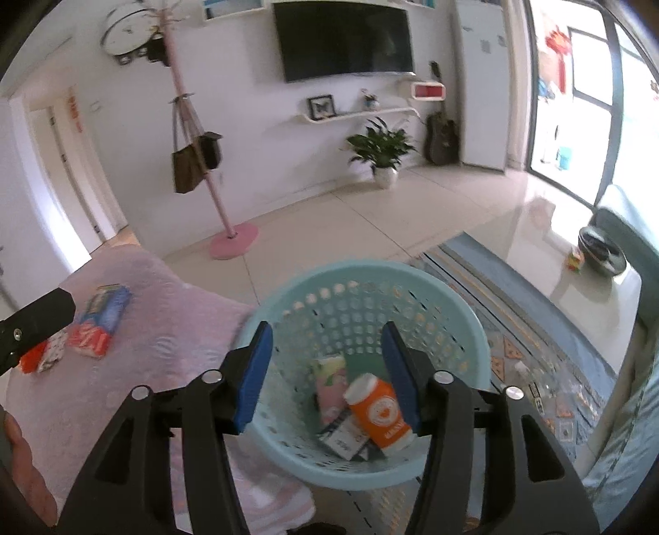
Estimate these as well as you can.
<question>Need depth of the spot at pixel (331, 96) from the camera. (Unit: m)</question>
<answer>Roughly 1.49 m</answer>
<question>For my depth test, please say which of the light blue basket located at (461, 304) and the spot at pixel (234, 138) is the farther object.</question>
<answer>The spot at pixel (234, 138)</answer>
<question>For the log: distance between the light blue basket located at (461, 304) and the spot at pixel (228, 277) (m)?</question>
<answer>Roughly 1.31 m</answer>
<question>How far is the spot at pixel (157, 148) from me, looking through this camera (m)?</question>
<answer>Roughly 1.19 m</answer>
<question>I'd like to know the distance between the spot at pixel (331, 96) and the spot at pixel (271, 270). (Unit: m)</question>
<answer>Roughly 1.27 m</answer>
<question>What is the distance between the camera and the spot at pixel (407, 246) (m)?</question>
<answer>Roughly 1.34 m</answer>
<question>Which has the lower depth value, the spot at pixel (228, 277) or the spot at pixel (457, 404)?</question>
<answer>The spot at pixel (457, 404)</answer>
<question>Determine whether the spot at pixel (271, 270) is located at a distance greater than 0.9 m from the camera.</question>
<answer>Yep</answer>
